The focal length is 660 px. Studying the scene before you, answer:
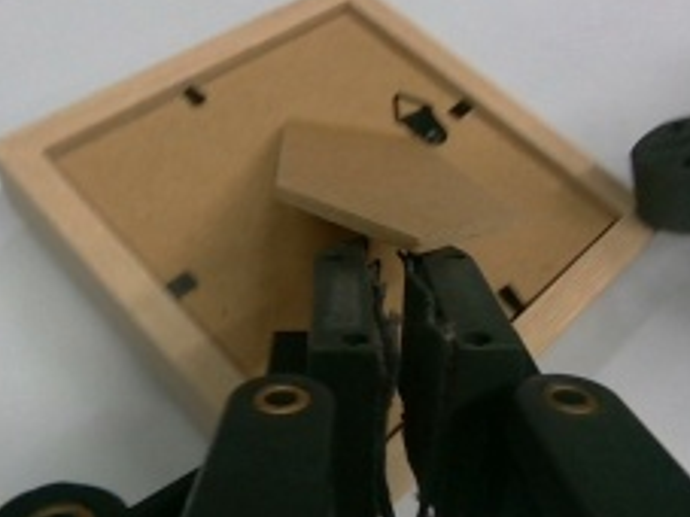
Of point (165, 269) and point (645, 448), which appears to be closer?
point (645, 448)

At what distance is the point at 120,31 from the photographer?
0.740 feet

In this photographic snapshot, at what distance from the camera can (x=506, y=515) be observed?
79 millimetres

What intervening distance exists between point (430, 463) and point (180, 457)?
0.281 ft

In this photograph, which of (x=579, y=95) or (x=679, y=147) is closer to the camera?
(x=679, y=147)

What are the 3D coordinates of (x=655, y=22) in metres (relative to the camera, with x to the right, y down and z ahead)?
(0.127, -0.097, 0.276)

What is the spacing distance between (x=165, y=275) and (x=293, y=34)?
0.088 metres

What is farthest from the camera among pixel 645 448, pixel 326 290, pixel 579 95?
pixel 579 95

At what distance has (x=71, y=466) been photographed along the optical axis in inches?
5.73

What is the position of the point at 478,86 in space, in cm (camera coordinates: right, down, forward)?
(3.8, -4.9, 19.1)

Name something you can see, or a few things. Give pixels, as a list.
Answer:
- small metal hanger (417,114)

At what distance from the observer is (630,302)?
19.5 centimetres

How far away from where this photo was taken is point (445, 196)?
0.474 feet

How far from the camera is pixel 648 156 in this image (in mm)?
159

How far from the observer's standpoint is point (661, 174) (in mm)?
156

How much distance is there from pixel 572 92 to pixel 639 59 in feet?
0.131

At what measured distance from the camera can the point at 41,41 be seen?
0.218 meters

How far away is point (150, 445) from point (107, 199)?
0.058 m
